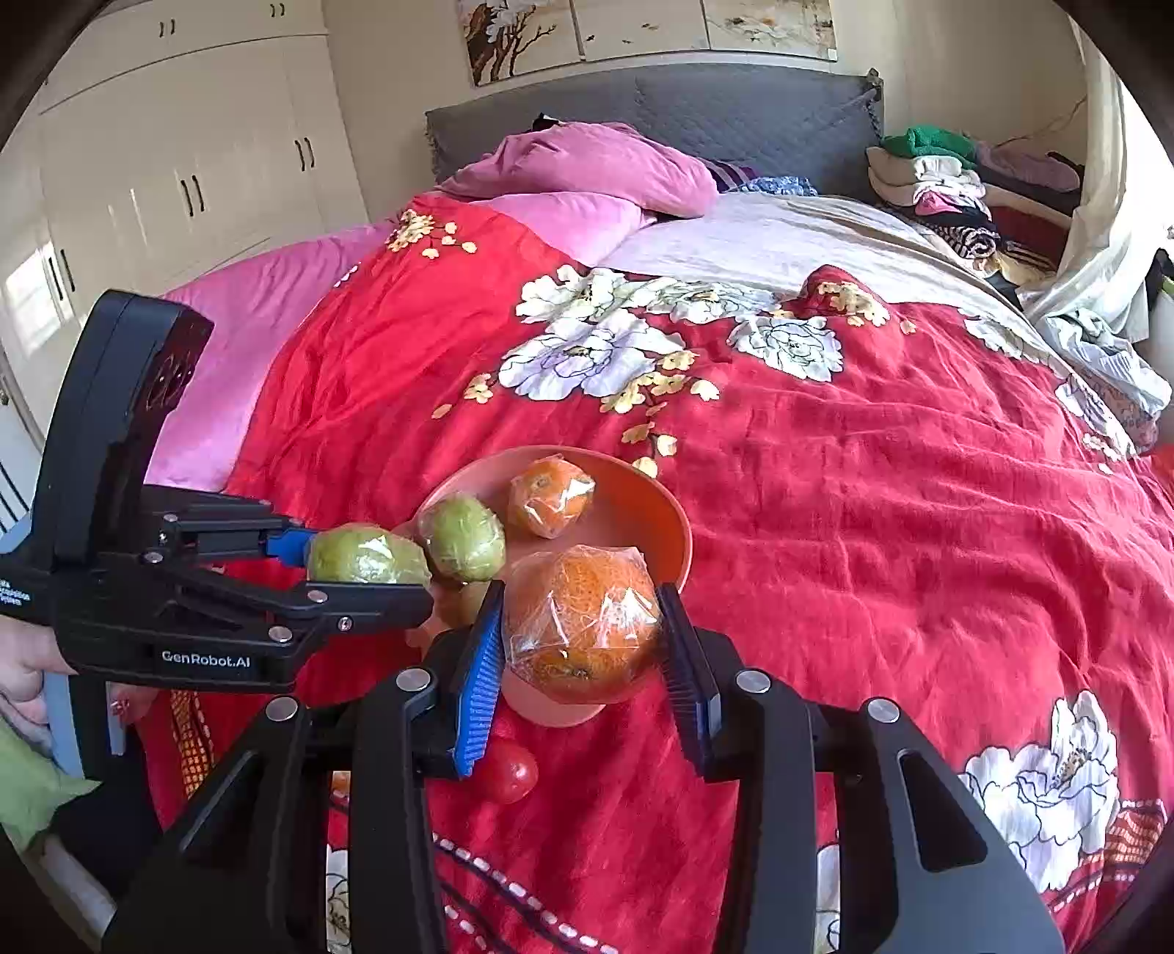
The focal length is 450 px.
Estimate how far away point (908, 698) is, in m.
0.128
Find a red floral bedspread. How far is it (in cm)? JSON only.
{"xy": [915, 528], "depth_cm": 18.6}
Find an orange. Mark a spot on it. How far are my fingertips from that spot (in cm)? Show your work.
Where the fingertips would meet: pixel (585, 608), depth ≈ 12.9 cm
Orange: pixel (580, 607), depth ≈ 9.5 cm
Ahead = object depth - fingertip depth = 9.5 - 12.9 = -3.4 cm
Right of the fingertips ≈ -0.1 cm
Down from the fingertips ≈ -1.0 cm
Distance = √(ahead² + right² + down²) = √((-3.4)² + (-0.1)² + (-1.0)²) = 3.5 cm
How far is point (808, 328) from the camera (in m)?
0.349
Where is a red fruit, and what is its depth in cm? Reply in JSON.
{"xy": [507, 770], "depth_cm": 14.2}
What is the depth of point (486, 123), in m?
1.597
